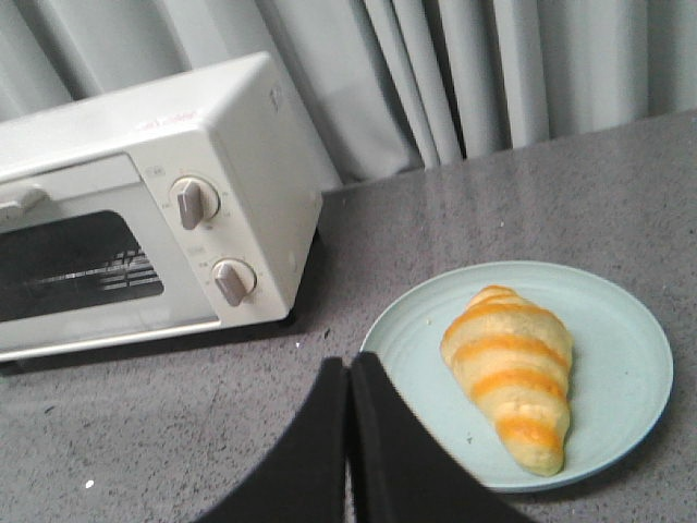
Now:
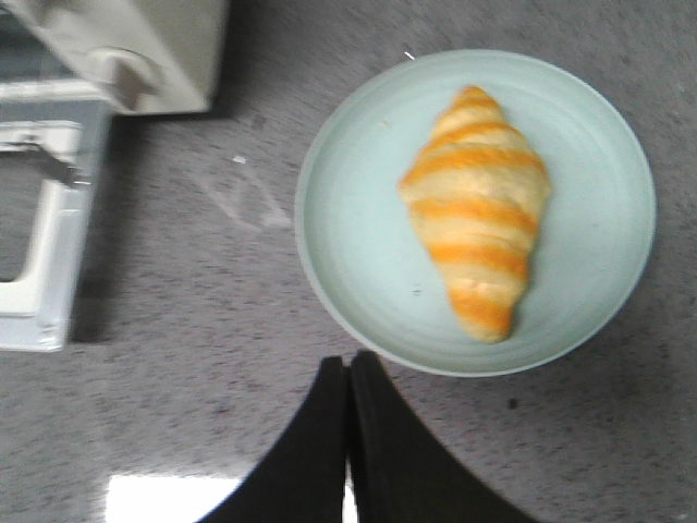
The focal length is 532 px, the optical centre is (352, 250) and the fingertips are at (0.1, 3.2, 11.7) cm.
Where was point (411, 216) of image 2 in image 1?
[453, 372]
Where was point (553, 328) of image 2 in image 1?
[608, 455]
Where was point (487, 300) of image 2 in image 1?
[531, 420]
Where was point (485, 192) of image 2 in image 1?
[510, 330]
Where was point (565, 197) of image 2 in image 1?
[591, 356]
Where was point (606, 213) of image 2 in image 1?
[631, 361]
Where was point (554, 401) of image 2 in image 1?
out of view
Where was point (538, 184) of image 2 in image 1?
[557, 330]
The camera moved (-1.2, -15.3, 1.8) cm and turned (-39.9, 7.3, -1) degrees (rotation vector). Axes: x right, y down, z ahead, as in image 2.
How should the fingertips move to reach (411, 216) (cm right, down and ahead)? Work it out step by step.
Match in image 1: (453, 372)
Lens distortion: small
Corrected for the turn = (453, 372) rotated by (39.9, -7.3, 1) degrees = (388, -19)
Shift in y = -19 - 216 = -235 px
Pixels from centre = -19 - 250 = -269 px
Depth = (focal length * move down - pixels from centre * move ahead) / shift = (532 * (-15.3) - (-269) * 1.8) / (-235) = (-8139.6 - (-484.2)) / (-235) = -7655.4 / (-235) = 32.6 cm
Right of the camera = (x - centre x) * depth / focal length = (411 - 352) * 32.6 / 532 = 3.6 cm
Down from the camera = (y - centre y) * depth / focal length = (216 - 250) * 32.6 / 532 = -2.1 cm
From the fingertips = (right, down, depth) - fingertips = (3.6, -2.1, 32.6) - (0.1, 3.2, 11.7) = (3.5, -5.3, 20.9) cm
Is that point where the fingertips would close? no
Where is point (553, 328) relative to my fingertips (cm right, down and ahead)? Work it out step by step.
Match in image 1: (608, 455)
Lens distortion: small
Corrected for the turn = (608, 455) rotated by (39.9, -7.3, 1) degrees = (524, 71)
Shift in y = 71 - 328 = -257 px
Pixels from centre = 71 - 250 = -179 px
Depth = (focal length * move down - pixels from centre * move ahead) / shift = (532 * (-15.3) - (-179) * 1.8) / (-257) = (-8139.6 - (-322.2)) / (-257) = -7817.4 / (-257) = 30.4 cm
Right of the camera = (x - centre x) * depth / focal length = (553 - 352) * 30.4 / 532 = 11.5 cm
Down from the camera = (y - centre y) * depth / focal length = (328 - 250) * 30.4 / 532 = 4.5 cm
From the fingertips = (right, down, depth) - fingertips = (11.5, 4.5, 30.4) - (0.1, 3.2, 11.7) = (11.4, 1.3, 18.7) cm
Is that point where the fingertips would close? no
